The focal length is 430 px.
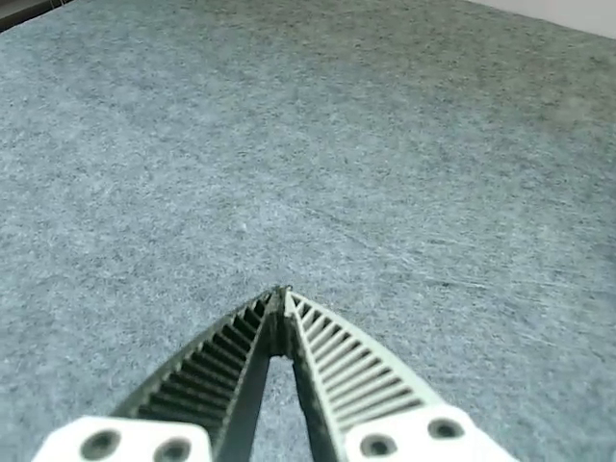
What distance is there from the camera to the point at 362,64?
344 millimetres

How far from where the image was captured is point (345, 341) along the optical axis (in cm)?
10.5

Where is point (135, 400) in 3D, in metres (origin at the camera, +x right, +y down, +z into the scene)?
(-0.033, 0.033, 0.084)

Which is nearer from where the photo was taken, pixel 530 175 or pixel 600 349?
pixel 600 349

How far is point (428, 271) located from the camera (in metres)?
0.225

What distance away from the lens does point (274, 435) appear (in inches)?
7.00

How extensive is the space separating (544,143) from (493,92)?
0.059m

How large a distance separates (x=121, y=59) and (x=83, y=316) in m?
0.231

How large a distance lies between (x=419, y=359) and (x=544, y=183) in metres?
0.143

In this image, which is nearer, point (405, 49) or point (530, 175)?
point (530, 175)

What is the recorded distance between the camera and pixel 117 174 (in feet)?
0.891

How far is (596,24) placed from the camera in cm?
36.6

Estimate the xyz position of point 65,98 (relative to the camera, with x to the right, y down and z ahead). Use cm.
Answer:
(-17.7, -9.7, 32.0)

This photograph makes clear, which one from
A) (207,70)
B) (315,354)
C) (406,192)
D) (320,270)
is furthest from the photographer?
(207,70)

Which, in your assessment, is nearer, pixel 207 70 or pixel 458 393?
pixel 458 393

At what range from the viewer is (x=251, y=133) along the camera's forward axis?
29.5cm

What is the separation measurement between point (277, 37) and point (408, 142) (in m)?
0.165

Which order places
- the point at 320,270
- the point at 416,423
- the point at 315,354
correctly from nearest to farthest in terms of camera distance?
1. the point at 416,423
2. the point at 315,354
3. the point at 320,270

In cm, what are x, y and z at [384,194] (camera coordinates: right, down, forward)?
(4.6, -2.2, 25.8)

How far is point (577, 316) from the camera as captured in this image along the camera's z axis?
0.685 feet

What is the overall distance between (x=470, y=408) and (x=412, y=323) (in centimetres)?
4.3

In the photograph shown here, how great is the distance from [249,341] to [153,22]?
373mm

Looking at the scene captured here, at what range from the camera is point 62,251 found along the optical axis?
0.235 m
